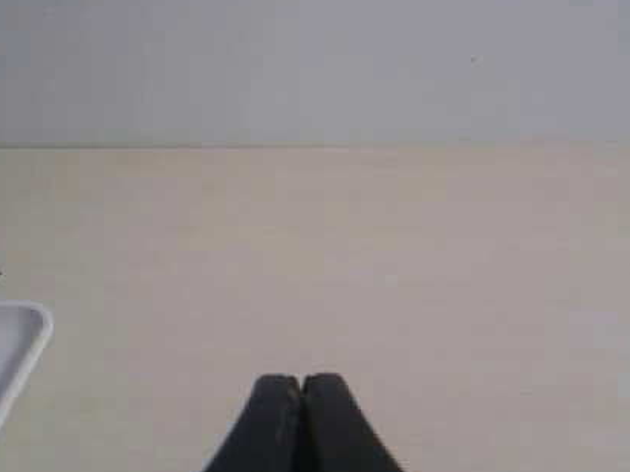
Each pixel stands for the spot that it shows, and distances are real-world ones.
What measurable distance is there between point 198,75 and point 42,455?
395 millimetres

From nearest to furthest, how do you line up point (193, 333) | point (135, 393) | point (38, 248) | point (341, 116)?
1. point (135, 393)
2. point (193, 333)
3. point (38, 248)
4. point (341, 116)

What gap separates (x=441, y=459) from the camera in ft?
1.253

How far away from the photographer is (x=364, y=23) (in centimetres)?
65.1

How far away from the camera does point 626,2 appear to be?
63.9 cm

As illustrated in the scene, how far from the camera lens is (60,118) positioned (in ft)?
2.309

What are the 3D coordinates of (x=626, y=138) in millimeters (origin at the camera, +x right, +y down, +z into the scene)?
(286, -90, 704)

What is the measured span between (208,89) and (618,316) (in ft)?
1.304

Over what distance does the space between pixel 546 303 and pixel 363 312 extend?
0.396 feet

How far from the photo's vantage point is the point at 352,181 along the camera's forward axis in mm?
649

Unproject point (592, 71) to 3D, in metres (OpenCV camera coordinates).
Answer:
(0.244, -0.145, 0.670)

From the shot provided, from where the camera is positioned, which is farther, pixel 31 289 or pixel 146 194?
pixel 146 194

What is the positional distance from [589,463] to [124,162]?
1.529 feet

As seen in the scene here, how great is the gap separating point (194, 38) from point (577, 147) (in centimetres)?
36.6

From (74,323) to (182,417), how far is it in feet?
0.375

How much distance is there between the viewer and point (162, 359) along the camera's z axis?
0.443m

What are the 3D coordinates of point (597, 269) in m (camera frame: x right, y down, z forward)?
(0.196, 0.023, 0.532)

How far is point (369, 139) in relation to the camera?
2.325 feet

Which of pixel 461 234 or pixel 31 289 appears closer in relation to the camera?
pixel 31 289

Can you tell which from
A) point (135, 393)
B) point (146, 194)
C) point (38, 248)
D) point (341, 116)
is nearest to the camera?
point (135, 393)

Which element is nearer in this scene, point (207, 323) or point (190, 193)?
point (207, 323)

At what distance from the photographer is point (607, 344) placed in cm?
46.1

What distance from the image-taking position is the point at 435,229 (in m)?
0.578
